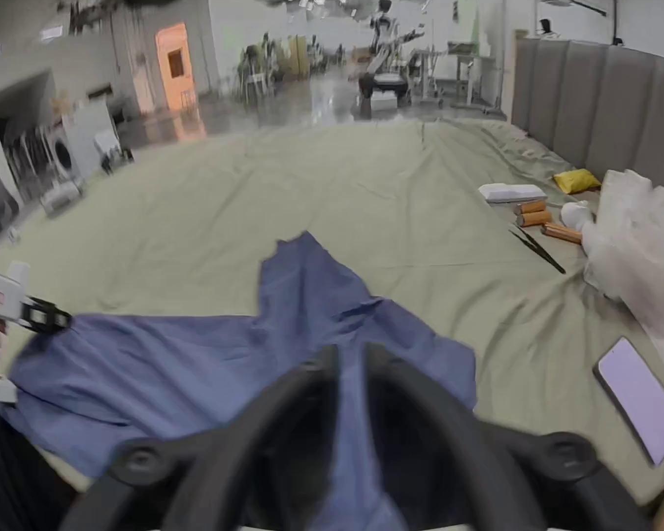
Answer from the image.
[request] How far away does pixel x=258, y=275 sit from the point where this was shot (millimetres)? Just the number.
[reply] 395
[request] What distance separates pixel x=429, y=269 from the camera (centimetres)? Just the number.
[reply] 36.8
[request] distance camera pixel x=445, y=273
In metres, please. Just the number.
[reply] 0.359
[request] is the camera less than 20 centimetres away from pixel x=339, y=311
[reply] no
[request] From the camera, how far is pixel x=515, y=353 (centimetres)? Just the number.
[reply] 25.7
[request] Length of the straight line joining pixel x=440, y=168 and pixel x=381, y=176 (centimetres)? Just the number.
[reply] 14.8
